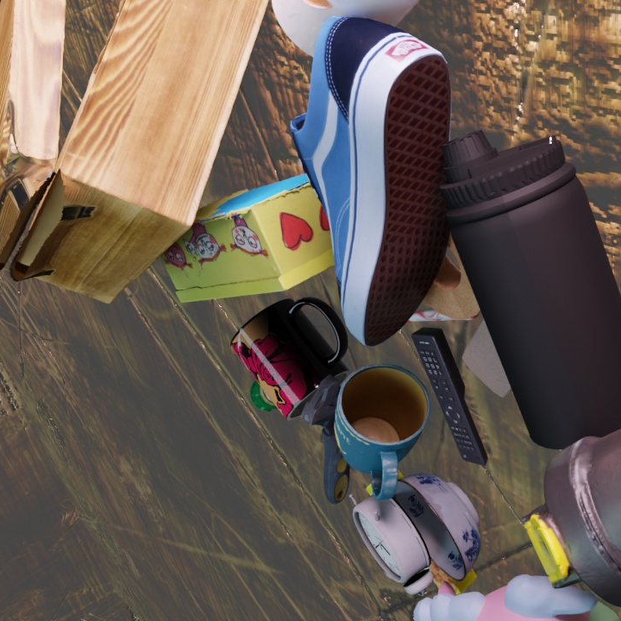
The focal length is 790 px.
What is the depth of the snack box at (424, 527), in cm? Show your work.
Edge pixels: (402, 477), (461, 580)
Real size across the line of sight ≈ 12.8 cm
Size in pixels = √((461 − 402)² + (580 − 477)²) = 119 px
Depth = focal length × real size ÷ size in pixels = 790 × 12.8 ÷ 119 = 85.0 cm
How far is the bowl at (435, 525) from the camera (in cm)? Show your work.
Edge pixels: (404, 477), (464, 577)
Real size across the line of sight ≈ 11.5 cm
Size in pixels = √((464 − 404)² + (577 − 477)²) = 117 px
Depth = focal length × real size ÷ size in pixels = 790 × 11.5 ÷ 117 = 77.6 cm
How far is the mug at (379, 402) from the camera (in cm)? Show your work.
Edge pixels: (381, 364), (381, 500)
Real size across the line of sight ≈ 12.8 cm
Size in pixels = 500 − 364 = 136 px
Depth = focal length × real size ÷ size in pixels = 790 × 12.8 ÷ 136 = 74.4 cm
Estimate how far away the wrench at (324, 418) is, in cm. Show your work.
Edge pixels: (325, 377), (333, 504)
Real size across the line of sight ≈ 14.1 cm
Size in pixels = √((333 − 325)² + (504 − 377)²) = 127 px
Depth = focal length × real size ÷ size in pixels = 790 × 14.1 ÷ 127 = 87.7 cm
